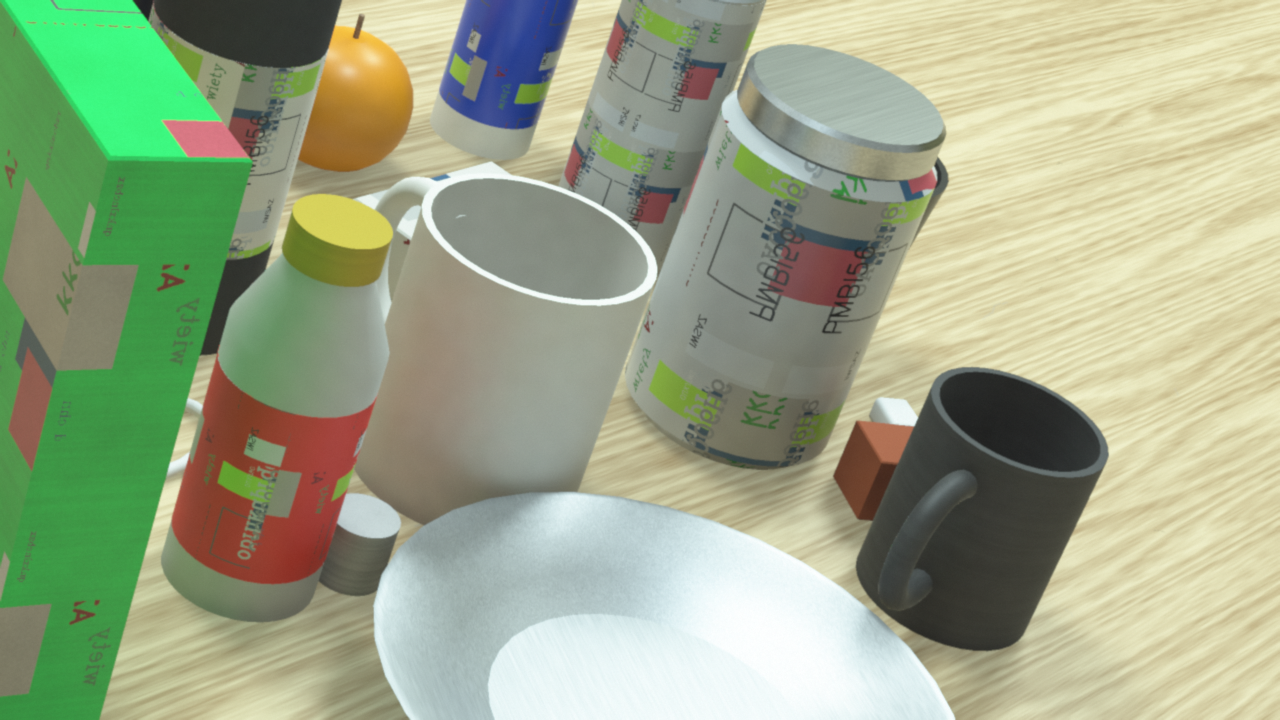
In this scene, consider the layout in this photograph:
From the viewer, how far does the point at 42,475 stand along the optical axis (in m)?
0.68

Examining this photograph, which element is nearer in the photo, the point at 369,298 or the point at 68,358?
the point at 68,358

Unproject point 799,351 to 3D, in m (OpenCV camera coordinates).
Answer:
(0.057, -0.003, 0.964)

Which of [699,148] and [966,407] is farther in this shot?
[699,148]

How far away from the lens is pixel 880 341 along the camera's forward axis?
1.12 m

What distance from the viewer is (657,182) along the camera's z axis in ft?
3.48

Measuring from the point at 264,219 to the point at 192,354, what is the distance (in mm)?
255

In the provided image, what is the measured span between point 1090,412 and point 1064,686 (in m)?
0.21

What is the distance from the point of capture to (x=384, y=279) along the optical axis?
0.95 metres

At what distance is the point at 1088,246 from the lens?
4.147ft

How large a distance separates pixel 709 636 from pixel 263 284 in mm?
201

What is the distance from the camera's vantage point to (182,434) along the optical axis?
0.90m

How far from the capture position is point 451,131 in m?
1.14

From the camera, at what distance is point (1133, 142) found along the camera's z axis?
1.39m

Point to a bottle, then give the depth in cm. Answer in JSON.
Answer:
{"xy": [283, 419], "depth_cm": 78.9}

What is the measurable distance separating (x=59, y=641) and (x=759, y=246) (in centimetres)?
32.5

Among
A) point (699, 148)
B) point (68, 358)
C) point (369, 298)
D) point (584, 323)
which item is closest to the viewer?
point (68, 358)

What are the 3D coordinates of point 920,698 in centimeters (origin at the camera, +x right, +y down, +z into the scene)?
(9.0, 10.9, 86.9)
